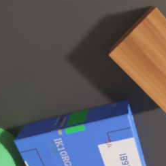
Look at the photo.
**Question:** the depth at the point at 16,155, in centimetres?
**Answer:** 18.3 cm

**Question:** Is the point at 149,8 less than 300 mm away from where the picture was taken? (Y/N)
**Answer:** Y

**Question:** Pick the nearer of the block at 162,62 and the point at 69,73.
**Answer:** the block at 162,62

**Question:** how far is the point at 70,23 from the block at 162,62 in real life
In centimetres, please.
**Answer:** 5.9 cm

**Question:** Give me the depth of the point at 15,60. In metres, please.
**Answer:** 0.173 m

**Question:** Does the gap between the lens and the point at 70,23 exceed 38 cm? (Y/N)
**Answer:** N

